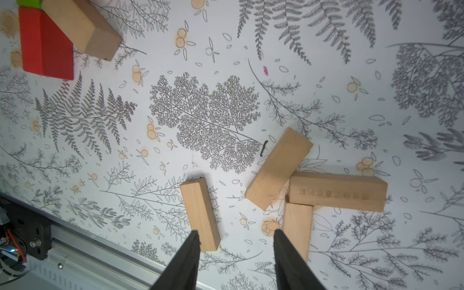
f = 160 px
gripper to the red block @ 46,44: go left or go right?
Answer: Left, judging by the image.
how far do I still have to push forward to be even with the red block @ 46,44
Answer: 13.0 cm or so.
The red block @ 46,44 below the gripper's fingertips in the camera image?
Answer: No.
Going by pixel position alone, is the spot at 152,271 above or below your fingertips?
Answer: The spot at 152,271 appears below the fingertips in the shot.
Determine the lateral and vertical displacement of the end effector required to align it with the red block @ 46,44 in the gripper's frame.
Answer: Move 19.7 cm left and 10.0 cm up.
